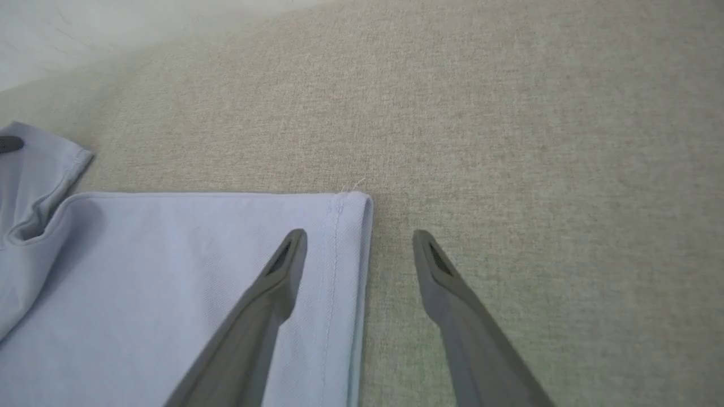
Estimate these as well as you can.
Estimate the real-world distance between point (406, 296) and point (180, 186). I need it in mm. 159
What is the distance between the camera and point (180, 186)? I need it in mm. 182
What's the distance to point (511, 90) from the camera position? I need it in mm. 150
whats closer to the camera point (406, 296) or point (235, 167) point (406, 296)
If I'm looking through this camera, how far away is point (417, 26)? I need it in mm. 187
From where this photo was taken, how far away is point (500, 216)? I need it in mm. 128
